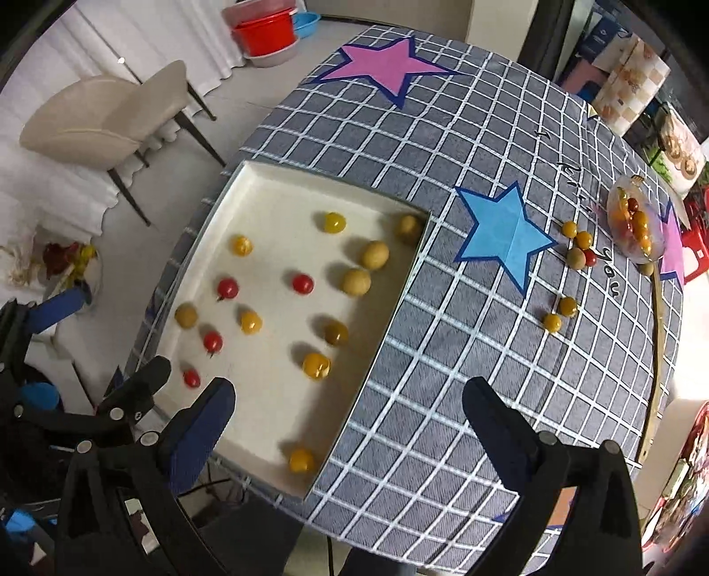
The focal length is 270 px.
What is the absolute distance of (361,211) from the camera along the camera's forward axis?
0.887ft

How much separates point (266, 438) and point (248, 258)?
18.8 cm

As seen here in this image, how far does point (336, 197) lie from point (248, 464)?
28.8 centimetres

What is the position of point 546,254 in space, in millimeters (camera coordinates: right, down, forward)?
(221, -53, 243)

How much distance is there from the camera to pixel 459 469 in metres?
0.220

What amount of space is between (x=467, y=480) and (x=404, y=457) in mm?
77

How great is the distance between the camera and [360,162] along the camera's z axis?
282mm

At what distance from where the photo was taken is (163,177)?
1.001 m

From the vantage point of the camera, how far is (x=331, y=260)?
0.263 metres

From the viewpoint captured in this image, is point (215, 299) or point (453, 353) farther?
point (215, 299)

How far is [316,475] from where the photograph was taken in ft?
0.706

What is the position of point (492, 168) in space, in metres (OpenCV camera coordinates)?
(0.173, -0.160, 0.265)

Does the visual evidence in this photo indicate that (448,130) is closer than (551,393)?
No

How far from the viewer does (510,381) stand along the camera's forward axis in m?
0.229

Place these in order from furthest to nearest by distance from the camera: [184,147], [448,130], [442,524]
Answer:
[184,147], [448,130], [442,524]

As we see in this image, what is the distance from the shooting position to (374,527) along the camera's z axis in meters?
0.216

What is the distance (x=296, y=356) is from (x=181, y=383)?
14.6 cm
